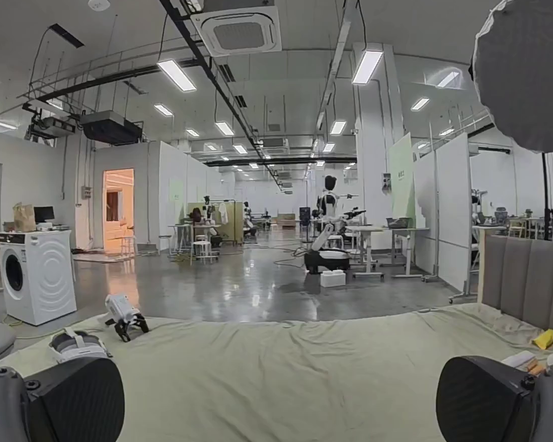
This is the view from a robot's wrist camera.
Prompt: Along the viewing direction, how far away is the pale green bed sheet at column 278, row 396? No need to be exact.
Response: Approximately 26 inches.

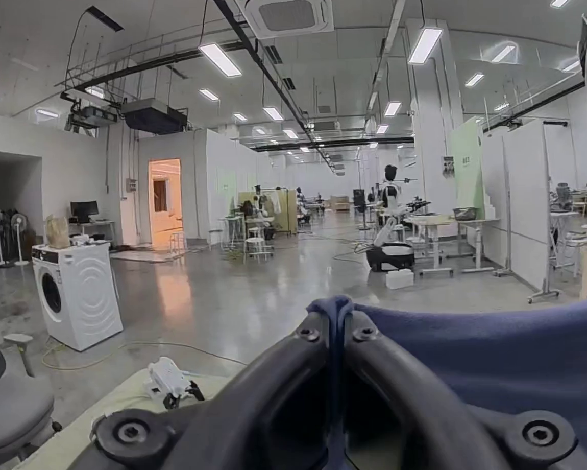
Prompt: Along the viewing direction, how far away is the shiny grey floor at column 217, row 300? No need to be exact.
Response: Approximately 140 inches.

